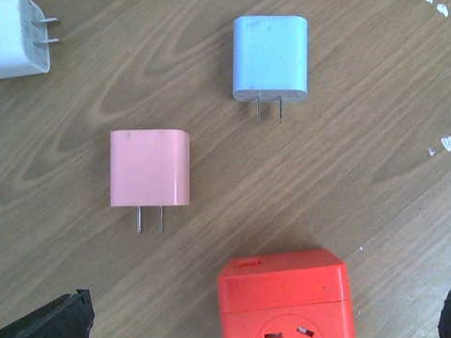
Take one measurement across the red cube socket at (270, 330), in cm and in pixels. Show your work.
Real size ≈ 5.7 cm
Endpoints: (223, 336), (353, 321)
Apparent size = √((353 − 223)² + (336 − 321)²) = 131 px
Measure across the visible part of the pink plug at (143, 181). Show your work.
Real size ≈ 4.2 cm
Endpoints: (111, 181), (188, 181)
Apparent size = 188 − 111 = 77 px
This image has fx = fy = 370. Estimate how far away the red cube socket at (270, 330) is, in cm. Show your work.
Distance = focal length × real size / apparent size = 370 × 5.7 / 131 = 16.1 cm
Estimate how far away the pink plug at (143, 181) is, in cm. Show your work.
Distance = focal length × real size / apparent size = 370 × 4.2 / 77 = 20.2 cm
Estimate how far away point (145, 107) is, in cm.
23.0
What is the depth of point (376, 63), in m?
0.229
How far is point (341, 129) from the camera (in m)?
0.227
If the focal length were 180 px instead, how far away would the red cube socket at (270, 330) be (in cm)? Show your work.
Distance = focal length × real size / apparent size = 180 × 5.7 / 131 = 7.8 cm
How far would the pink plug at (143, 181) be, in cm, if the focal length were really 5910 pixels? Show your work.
Distance = focal length × real size / apparent size = 5910 × 4.2 / 77 = 322.4 cm
